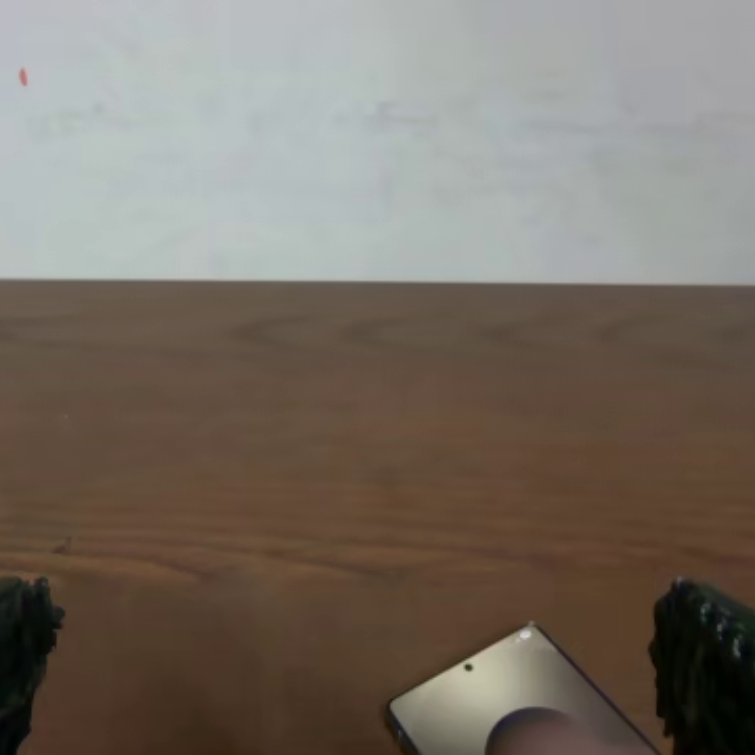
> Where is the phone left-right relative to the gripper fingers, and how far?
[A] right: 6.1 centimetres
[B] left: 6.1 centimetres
[A]
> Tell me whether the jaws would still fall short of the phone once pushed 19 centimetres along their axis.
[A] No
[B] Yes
[A]
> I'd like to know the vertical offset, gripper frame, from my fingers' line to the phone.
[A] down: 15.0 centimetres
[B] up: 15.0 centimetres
[A]
